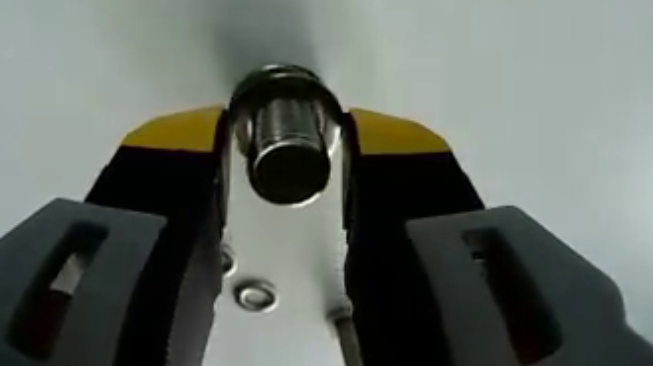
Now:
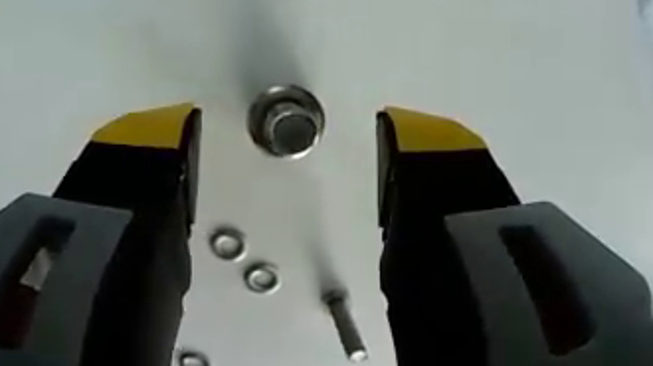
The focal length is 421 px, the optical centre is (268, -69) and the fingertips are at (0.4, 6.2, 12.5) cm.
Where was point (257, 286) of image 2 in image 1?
[250, 304]
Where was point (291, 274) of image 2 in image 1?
[292, 290]
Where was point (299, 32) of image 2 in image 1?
out of view
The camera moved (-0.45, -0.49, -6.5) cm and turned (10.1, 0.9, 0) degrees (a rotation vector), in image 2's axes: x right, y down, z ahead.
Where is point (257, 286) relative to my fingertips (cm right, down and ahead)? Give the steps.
In image 1: (250, 304)
Lens distortion: too large to triangulate
Estimated depth ≈ 16.5 cm
Right of the camera ≈ -0.6 cm
Down from the camera ≈ 18.9 cm
From the fingertips = (right, down, depth) - fingertips = (-0.6, 18.9, 16.5) - (0.4, 6.2, 12.5) = (-1.0, 12.7, 4.0) cm
Would closing now pinch that exact spot? no
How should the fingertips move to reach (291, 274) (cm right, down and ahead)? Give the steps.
In image 1: (292, 290)
Lens distortion: too large to triangulate
Estimated depth ≈ 16.9 cm
Right of the camera ≈ 1.3 cm
Down from the camera ≈ 18.3 cm
From the fingertips = (right, down, depth) - fingertips = (1.3, 18.3, 16.9) - (0.4, 6.2, 12.5) = (0.9, 12.1, 4.4) cm
Would closing now pinch that exact spot? no
